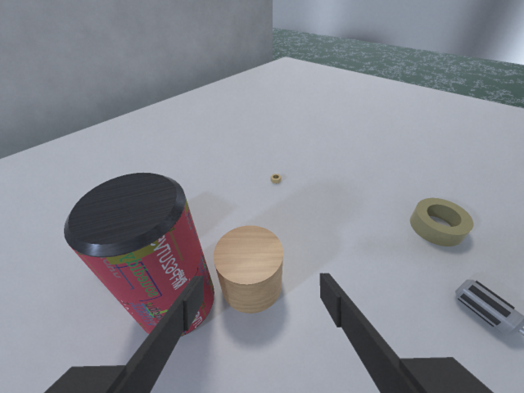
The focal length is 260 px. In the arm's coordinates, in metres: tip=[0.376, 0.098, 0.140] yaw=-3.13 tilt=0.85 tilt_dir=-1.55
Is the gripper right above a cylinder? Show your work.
Cylinder: at (250, 268)
Where the gripper would land if lowered straight down: (265, 347)
Gap right in the image ≈ -0.009 m
Gap up in the image ≈ 0.040 m
Image right, in the arm's axes = (cos(yaw), sin(yaw)) = (cos(-3.13), sin(-3.13)) = (-1.000, -0.012)
Image up, in the arm's axes = (-sin(yaw), cos(yaw)) = (0.012, -1.000)
Move = gap right × image right + gap up × image up = -0.009 × (-1.000, -0.012) + 0.040 × (0.012, -1.000) = (0.009, -0.040) m
Target = tip + move = (0.376, 0.098) + (0.009, -0.040) = (0.385, 0.058) m
Distance to move = √(0.009² + (-0.040)²) = 0.041 m
Lined up (within 0.02 m)? 0.041 ≥ 0.02, so no
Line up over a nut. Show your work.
Nut: at (276, 178)
Where the gripper would land if lowered straight down: (265, 347)
Gap right in the image ≈ 0.022 m
Gap up in the image ≈ 0.200 m
Image right, in the arm's axes = (cos(yaw), sin(yaw)) = (cos(-3.13), sin(-3.13)) = (-1.000, -0.012)
Image up, in the arm's axes = (-sin(yaw), cos(yaw)) = (0.012, -1.000)
Move = gap right × image right + gap up × image up = 0.022 × (-1.000, -0.012) + 0.200 × (0.012, -1.000) = (-0.020, -0.200) m
Target = tip + move = (0.376, 0.098) + (-0.020, -0.200) = (0.356, -0.102) m
Distance to move = √((-0.020)² + (-0.200)²) = 0.201 m
Lined up already (within 0.02 m)? 0.201 ≥ 0.02, so no
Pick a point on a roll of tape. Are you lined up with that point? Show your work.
Roll of tape: at (444, 214)
Where the gripper would land if lowered straight down: (265, 347)
Gap right in the image ≈ 0.204 m
Gap up in the image ≈ 0.125 m
Image right, in the arm's axes = (cos(yaw), sin(yaw)) = (cos(-3.13), sin(-3.13)) = (-1.000, -0.012)
Image up, in the arm's axes = (-sin(yaw), cos(yaw)) = (0.012, -1.000)
Move = gap right × image right + gap up × image up = 0.204 × (-1.000, -0.012) + 0.125 × (0.012, -1.000) = (-0.202, -0.127) m
Target = tip + move = (0.376, 0.098) + (-0.202, -0.127) = (0.174, -0.029) m
Distance to move = √((-0.202)² + (-0.127)²) = 0.239 m
Lined up (within 0.02 m)? 0.239 ≥ 0.02, so no
